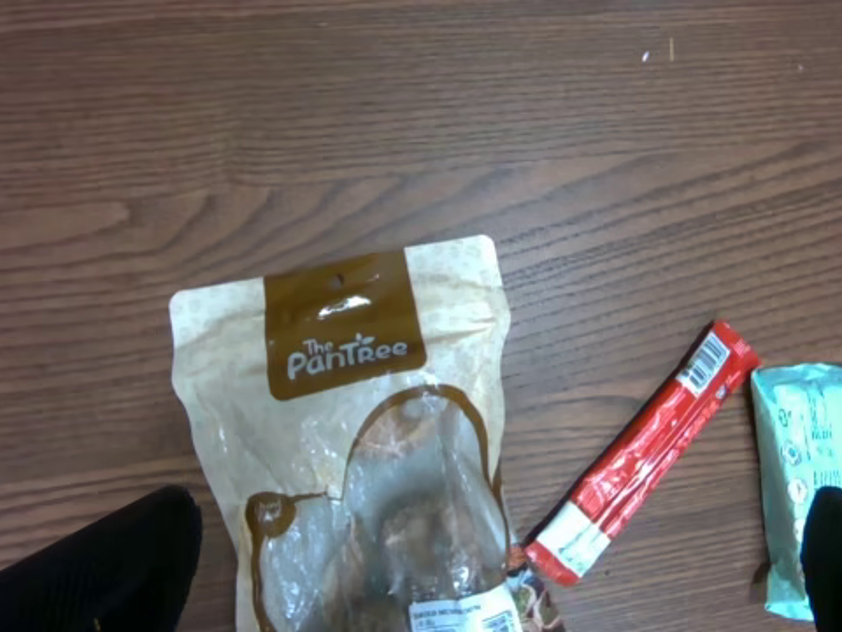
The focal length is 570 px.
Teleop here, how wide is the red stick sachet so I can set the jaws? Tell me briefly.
Approximately 3.0 cm.

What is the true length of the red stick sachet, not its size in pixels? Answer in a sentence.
I'd say 15.7 cm.

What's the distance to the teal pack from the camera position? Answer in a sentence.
It's roughly 29.6 cm from the lens.

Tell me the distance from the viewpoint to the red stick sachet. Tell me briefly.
Close to 28.6 cm.

